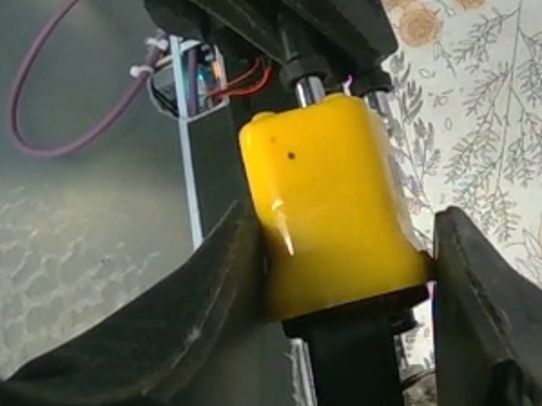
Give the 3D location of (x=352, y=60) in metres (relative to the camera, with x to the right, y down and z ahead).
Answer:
(0.019, -0.032, 0.175)

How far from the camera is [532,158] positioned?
0.447 metres

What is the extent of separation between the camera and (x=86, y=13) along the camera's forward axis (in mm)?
663

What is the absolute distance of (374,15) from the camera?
7.01 inches

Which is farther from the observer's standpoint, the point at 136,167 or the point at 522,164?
the point at 136,167

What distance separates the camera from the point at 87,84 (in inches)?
25.27

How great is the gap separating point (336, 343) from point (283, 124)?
0.120ft

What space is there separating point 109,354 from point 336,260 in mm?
51

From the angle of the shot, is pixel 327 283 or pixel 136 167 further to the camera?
pixel 136 167

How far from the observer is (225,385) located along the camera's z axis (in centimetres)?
7.7

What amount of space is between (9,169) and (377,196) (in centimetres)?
58.1

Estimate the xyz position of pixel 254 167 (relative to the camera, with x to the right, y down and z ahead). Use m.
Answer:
(-0.002, -0.006, 0.132)

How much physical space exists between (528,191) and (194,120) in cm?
24.7

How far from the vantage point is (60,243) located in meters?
0.611

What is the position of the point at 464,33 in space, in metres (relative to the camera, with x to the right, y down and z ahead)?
(0.125, -0.109, 0.487)

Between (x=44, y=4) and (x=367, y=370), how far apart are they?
642 mm

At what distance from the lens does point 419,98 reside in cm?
49.2

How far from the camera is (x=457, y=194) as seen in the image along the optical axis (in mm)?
465

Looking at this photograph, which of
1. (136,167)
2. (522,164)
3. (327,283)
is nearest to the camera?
(327,283)

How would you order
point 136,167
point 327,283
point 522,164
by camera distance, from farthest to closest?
1. point 136,167
2. point 522,164
3. point 327,283

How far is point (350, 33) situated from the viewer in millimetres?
169

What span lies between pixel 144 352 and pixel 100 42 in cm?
59.7
